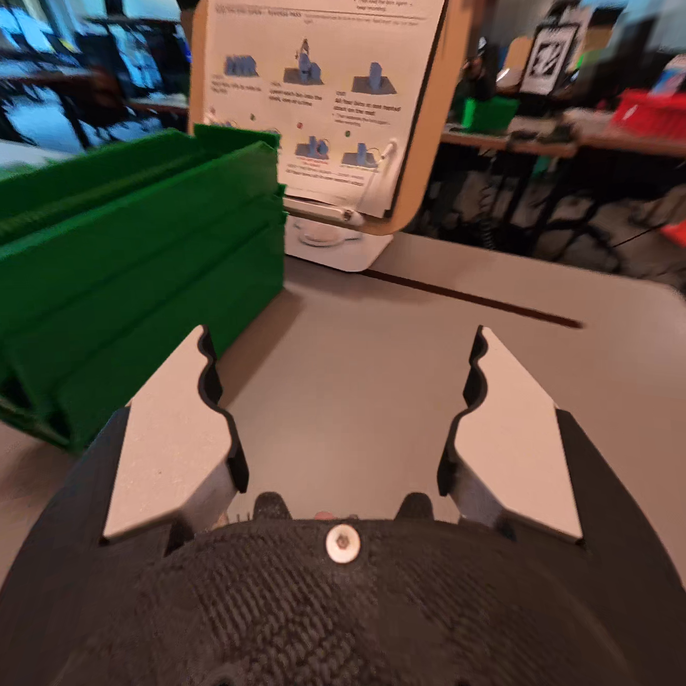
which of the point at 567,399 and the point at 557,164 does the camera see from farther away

The point at 557,164.

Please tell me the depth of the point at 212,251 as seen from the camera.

24.9 cm.

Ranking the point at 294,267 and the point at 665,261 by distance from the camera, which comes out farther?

The point at 665,261.

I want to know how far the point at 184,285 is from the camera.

23.1 cm.

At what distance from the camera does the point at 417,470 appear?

23.8 cm.

